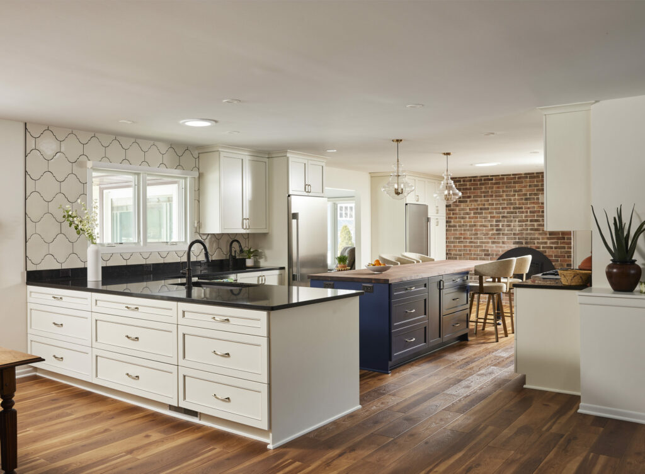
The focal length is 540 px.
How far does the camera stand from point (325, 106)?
13.4ft

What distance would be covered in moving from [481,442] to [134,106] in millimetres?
3298

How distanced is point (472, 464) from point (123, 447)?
1.91 metres

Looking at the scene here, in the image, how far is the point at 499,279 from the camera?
21.5 feet

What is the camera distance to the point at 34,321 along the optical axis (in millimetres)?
4598

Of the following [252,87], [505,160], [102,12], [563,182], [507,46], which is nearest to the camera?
[102,12]

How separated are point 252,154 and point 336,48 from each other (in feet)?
11.8

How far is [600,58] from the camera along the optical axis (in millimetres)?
2979

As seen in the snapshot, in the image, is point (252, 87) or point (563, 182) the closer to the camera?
point (252, 87)

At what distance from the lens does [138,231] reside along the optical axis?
18.0ft

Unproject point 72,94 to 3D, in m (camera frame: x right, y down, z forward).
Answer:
(-1.70, -0.97, 3.64)

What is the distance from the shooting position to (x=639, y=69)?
3186 millimetres

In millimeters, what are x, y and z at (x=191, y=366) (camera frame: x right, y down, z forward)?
(-814, 804, 3334)

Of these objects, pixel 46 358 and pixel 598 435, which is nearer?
pixel 598 435

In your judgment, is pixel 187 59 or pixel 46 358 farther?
pixel 46 358

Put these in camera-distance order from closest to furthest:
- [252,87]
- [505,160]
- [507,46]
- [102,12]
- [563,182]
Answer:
[102,12], [507,46], [252,87], [563,182], [505,160]

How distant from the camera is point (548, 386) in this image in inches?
162

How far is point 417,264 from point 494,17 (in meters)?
4.09

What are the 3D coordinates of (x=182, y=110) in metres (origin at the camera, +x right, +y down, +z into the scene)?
(-1.08, -0.98, 4.14)

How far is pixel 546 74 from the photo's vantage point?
3285 millimetres

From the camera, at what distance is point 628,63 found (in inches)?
121

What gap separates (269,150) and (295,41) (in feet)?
11.9

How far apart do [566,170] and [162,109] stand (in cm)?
316
